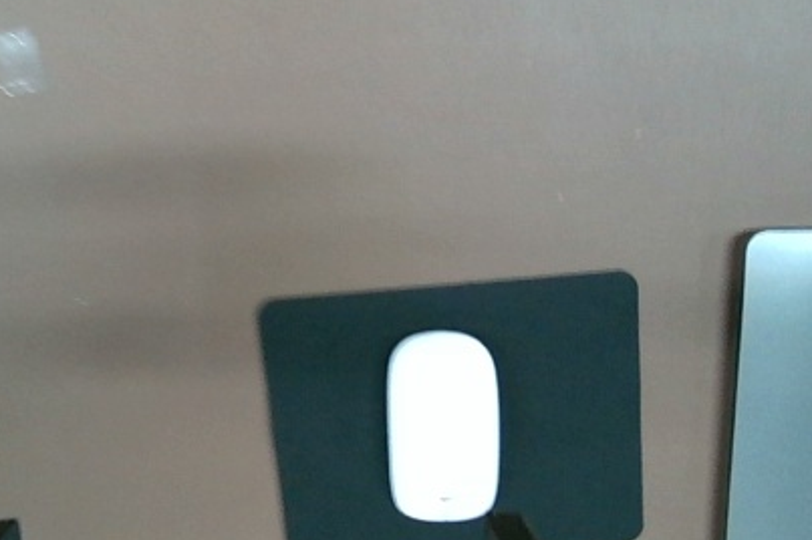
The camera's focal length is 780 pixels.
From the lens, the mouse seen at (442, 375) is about 17 in away.
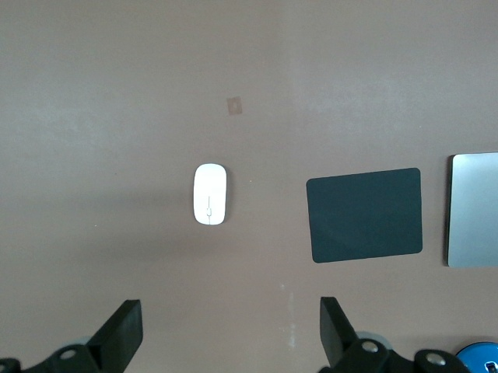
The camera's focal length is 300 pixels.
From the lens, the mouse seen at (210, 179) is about 21 in away.
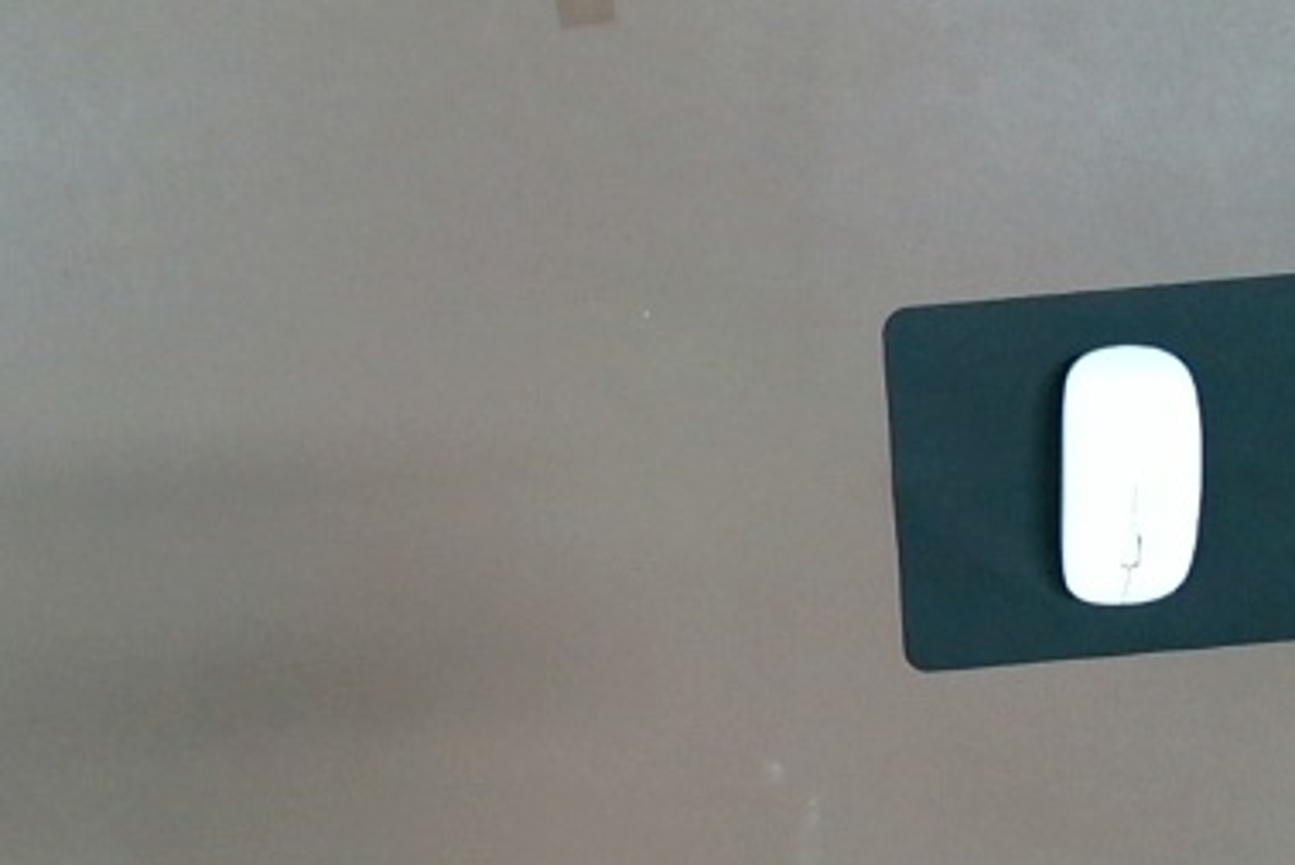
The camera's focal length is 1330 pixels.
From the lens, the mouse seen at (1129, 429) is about 22 in away.
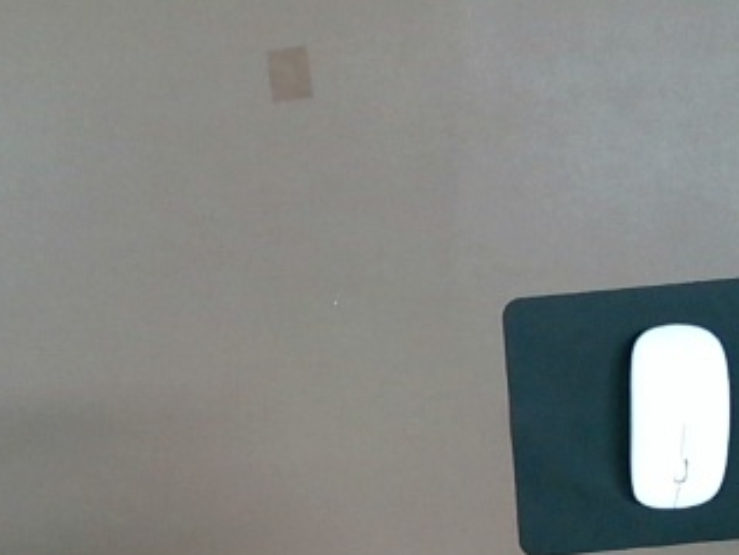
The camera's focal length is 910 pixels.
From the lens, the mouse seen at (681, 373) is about 21 in away.
